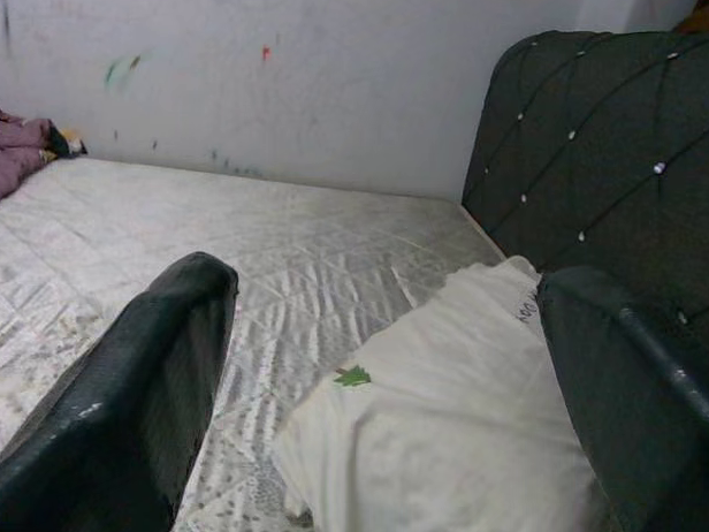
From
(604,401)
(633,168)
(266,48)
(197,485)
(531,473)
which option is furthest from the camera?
(266,48)

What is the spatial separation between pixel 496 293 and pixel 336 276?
389 mm

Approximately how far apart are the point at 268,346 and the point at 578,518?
1.578 ft

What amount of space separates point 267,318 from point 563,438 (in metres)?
0.504

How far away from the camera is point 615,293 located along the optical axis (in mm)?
81

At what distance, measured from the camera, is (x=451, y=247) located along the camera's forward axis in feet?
4.011

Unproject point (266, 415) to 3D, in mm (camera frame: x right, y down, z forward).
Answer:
(-116, 197, 622)

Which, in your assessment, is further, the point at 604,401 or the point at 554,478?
the point at 554,478

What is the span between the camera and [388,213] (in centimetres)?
137.5

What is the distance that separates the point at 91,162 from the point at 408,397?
1.304 meters

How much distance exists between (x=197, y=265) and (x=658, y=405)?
0.259 feet

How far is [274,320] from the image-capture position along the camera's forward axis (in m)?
0.817

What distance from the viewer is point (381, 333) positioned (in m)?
0.644

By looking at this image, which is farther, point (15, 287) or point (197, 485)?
point (15, 287)

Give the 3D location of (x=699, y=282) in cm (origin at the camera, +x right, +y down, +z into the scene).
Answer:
(48.0, 2.3, 65.5)

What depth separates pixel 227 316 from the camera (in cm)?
9.7

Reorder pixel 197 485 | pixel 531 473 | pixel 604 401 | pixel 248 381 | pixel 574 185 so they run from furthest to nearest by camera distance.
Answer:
pixel 574 185 > pixel 248 381 > pixel 197 485 > pixel 531 473 > pixel 604 401

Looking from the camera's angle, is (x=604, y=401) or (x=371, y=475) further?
(x=371, y=475)

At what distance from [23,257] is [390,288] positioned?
0.708 metres

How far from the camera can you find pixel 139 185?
1.286 m

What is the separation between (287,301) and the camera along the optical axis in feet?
2.872

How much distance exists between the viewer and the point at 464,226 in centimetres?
137.4

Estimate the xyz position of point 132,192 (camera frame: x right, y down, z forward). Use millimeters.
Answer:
(-588, -195, 1237)
